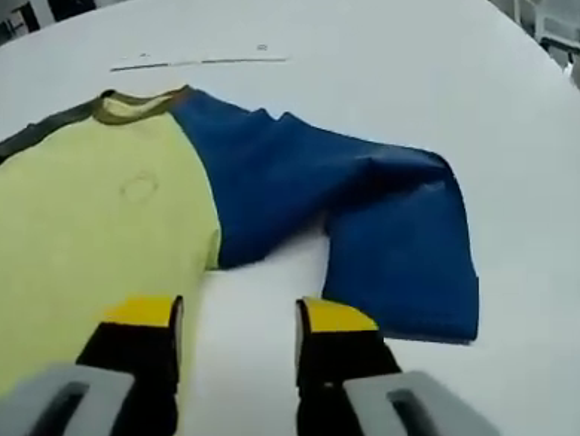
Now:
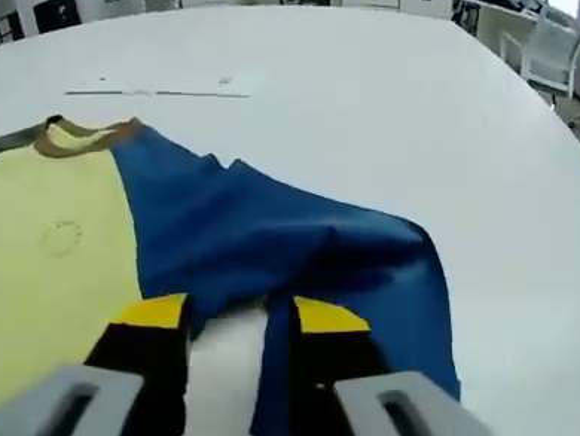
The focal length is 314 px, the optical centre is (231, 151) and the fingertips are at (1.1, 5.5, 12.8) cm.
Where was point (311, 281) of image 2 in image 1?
[357, 202]
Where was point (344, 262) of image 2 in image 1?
[381, 187]
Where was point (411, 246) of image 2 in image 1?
[434, 172]
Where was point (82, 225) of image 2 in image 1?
[156, 178]
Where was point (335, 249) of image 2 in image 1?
[374, 175]
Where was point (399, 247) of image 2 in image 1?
[424, 173]
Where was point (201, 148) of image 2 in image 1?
[251, 105]
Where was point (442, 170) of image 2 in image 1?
[458, 114]
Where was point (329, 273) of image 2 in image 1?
[370, 195]
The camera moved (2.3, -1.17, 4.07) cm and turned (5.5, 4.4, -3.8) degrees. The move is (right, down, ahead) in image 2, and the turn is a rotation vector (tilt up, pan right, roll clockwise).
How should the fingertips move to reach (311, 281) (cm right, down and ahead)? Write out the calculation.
Match in image 1: (357, 202)
Lens distortion: too large to triangulate
Depth by eye ≈ 14.6 cm
Right of the camera ≈ 4.1 cm
Down from the camera ≈ 6.6 cm
Offset = (right, down, depth) − fingertips = (4.1, 6.6, 14.6) − (1.1, 5.5, 12.8) = (3.0, 1.1, 1.8) cm
Would the fingertips close on that exact spot? no
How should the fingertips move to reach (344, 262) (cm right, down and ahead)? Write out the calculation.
Match in image 1: (381, 187)
Lens distortion: too large to triangulate
Depth by eye ≈ 14.8 cm
Right of the camera ≈ 5.8 cm
Down from the camera ≈ 5.8 cm
Offset = (right, down, depth) − fingertips = (5.8, 5.8, 14.8) − (1.1, 5.5, 12.8) = (4.7, 0.3, 2.0) cm
Would the fingertips close on that exact spot? no
